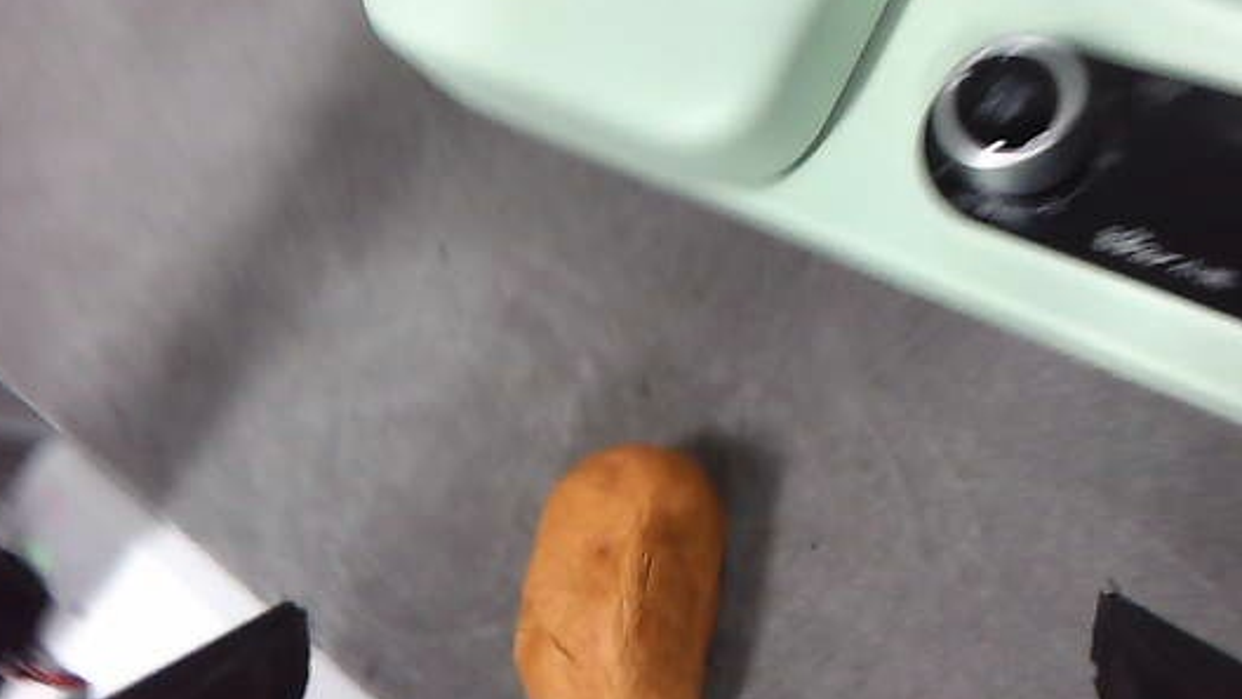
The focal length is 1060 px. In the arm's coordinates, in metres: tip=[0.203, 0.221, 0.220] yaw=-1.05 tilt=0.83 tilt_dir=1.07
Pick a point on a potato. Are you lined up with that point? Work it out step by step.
Potato: at (624, 570)
Going straight down, the gripper lands at: (1057, 691)
Offset right in the picture ≈ -0.103 m
Offset up in the picture ≈ 0.030 m
Picture right, in the arm's axes = (cos(yaw), sin(yaw)) = (cos(-1.05), sin(-1.05)) = (0.498, -0.867)
Picture up, in the arm's axes = (-sin(yaw), cos(yaw)) = (0.867, 0.498)
Move = offset right × picture right + offset up × picture up = -0.103 × (0.498, -0.867) + 0.030 × (0.867, 0.498) = (-0.025, 0.104) m
Target = tip + move = (0.203, 0.221) + (-0.025, 0.104) = (0.178, 0.325) m
Length of the move = √((-0.025)² + 0.104²) = 0.107 m
Lined up (within 0.02 m)? 0.107 ≥ 0.02, so no
